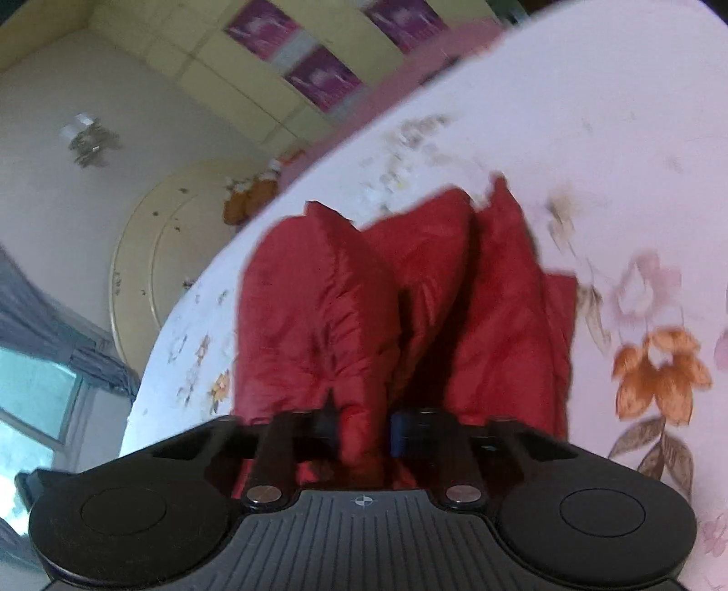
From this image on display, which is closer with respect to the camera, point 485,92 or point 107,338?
point 485,92

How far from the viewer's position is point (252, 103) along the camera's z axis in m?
2.177

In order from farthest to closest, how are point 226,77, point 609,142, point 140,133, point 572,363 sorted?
point 226,77, point 140,133, point 609,142, point 572,363

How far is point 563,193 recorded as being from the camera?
0.229 meters

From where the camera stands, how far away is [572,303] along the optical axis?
183 millimetres

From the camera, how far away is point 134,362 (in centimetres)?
124.6

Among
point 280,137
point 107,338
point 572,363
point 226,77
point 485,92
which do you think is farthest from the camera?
point 280,137

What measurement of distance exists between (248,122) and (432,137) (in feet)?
8.275

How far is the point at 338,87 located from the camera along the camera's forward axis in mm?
2100

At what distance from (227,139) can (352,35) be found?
122.7cm

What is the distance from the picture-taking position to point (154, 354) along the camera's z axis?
99.8 centimetres

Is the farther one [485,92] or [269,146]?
[269,146]

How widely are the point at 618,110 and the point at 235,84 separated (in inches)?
106.51

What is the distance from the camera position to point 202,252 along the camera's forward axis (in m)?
1.740

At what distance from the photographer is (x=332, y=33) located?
1735 millimetres

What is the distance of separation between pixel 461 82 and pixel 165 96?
8.216ft

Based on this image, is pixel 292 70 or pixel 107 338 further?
pixel 292 70

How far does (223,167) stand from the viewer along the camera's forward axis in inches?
81.40

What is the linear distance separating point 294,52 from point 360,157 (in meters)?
2.116

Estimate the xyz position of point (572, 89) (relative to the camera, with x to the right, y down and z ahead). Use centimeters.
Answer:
(23.6, -25.7, 26.7)

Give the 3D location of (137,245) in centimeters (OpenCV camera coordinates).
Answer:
(-115.3, -35.7, 141.9)

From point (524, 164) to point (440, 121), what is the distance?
21.6cm

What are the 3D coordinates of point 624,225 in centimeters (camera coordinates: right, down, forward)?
(18.1, -6.3, 17.8)
